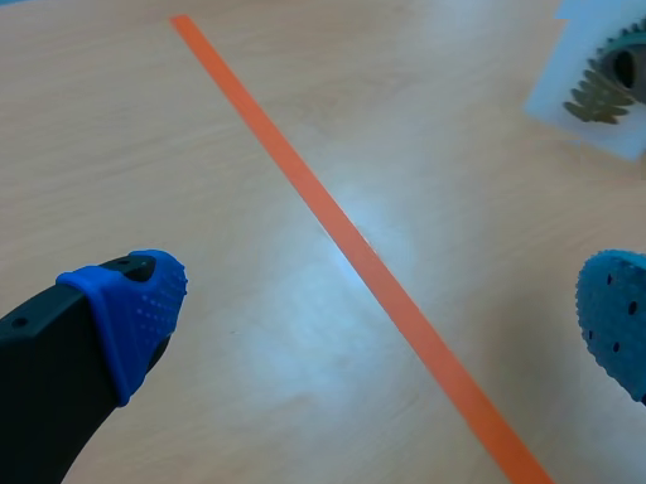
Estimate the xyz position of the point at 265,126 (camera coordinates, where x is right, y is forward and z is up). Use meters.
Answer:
(-0.046, 0.407, 0.094)

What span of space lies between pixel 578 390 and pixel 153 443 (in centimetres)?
24.4

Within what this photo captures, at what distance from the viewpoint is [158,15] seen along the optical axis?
0.493m

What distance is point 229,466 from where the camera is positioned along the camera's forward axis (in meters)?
0.259

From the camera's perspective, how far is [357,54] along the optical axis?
46.6cm

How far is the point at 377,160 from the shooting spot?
38.8cm

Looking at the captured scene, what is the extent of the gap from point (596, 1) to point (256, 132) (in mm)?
258

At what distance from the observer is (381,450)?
26.5 cm

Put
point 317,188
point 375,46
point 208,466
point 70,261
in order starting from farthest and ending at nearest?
point 375,46 > point 317,188 > point 70,261 > point 208,466

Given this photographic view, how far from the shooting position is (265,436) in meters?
0.268

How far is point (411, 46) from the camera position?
18.76 inches

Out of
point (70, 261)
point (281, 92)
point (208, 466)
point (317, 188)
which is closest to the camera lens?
point (208, 466)

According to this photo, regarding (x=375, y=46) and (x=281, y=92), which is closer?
(x=281, y=92)

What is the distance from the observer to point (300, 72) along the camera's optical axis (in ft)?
1.471

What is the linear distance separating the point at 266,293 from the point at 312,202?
8.1cm

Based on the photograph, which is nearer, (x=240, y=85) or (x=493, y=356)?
(x=493, y=356)

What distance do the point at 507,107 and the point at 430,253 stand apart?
0.585 ft

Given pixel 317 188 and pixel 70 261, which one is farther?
pixel 317 188

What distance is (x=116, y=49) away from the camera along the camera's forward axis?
0.459 meters

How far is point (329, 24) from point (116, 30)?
0.203 m

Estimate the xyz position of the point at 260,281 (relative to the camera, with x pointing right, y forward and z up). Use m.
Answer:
(-0.040, 0.324, -0.026)

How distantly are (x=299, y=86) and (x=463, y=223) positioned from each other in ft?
0.628

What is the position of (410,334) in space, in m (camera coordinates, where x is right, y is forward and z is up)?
(0.054, 0.304, -0.057)
